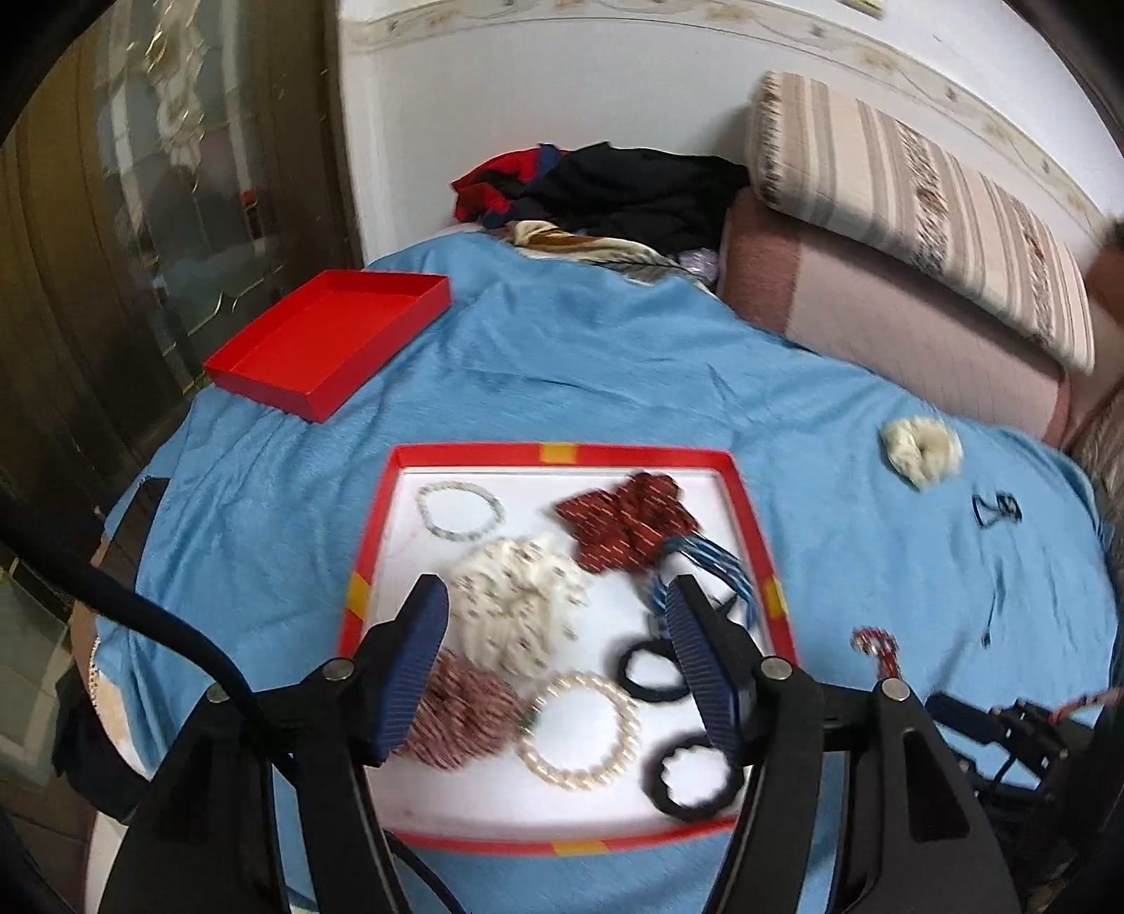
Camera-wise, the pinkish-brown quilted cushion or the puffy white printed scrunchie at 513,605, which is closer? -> puffy white printed scrunchie
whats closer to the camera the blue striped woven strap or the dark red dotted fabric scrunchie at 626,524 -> blue striped woven strap
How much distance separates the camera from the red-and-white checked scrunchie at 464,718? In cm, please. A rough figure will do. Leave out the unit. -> 18
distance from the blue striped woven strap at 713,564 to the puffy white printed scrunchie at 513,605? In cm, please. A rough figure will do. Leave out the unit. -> 11
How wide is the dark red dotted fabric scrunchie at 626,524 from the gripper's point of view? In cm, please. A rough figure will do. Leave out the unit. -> 8
